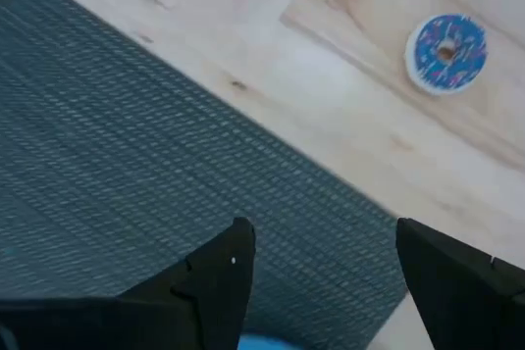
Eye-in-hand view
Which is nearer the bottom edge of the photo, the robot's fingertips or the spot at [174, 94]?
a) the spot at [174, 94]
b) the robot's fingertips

b

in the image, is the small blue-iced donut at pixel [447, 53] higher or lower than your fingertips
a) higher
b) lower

a

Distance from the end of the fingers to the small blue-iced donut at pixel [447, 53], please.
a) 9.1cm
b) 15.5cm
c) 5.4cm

b

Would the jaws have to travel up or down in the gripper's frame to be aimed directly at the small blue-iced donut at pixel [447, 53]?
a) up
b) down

a

